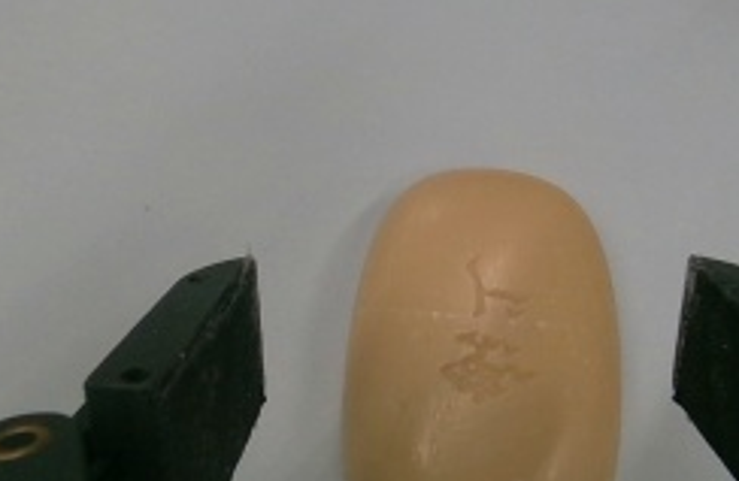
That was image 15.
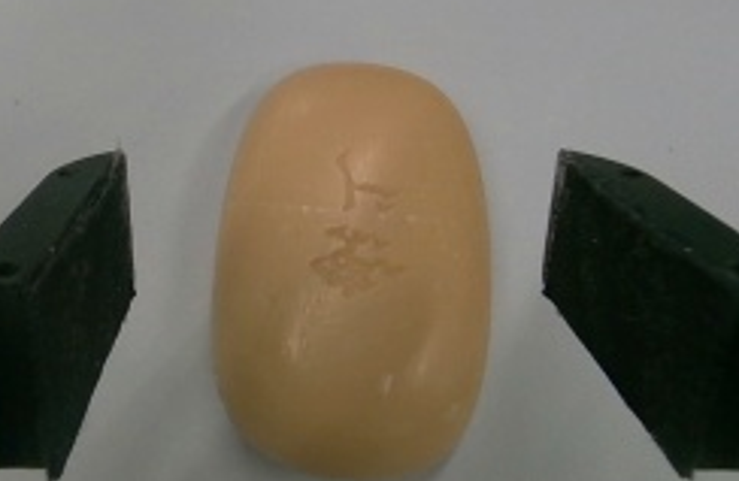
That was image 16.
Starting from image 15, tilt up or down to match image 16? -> Down.
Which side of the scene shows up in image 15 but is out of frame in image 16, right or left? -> Left.
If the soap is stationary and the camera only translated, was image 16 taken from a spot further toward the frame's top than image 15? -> No.
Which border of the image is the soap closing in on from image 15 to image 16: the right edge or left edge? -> Left edge.
